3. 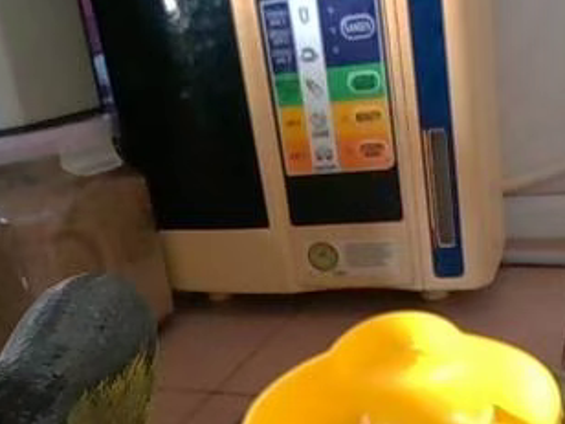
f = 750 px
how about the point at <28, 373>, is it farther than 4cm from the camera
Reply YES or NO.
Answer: YES
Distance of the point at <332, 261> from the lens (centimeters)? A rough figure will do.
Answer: 46
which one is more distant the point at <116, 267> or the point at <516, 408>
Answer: point at <116, 267>
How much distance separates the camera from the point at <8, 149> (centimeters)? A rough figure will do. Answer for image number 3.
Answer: 42
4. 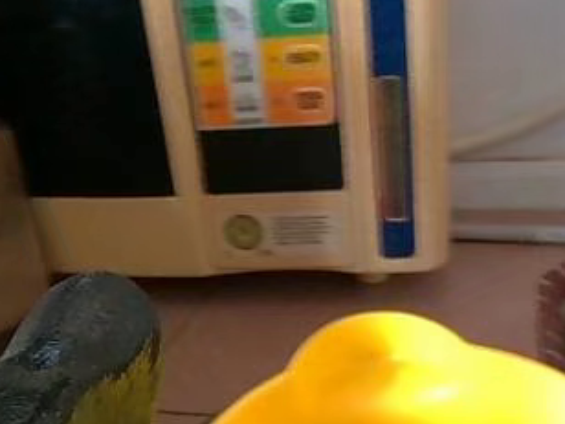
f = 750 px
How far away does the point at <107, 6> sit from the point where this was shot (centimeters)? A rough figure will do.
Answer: 36
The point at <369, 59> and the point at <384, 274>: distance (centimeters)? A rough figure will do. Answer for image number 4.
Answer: 13
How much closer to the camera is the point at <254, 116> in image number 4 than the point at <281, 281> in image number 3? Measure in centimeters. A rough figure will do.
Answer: 12
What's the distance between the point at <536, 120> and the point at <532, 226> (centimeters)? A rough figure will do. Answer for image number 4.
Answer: 8
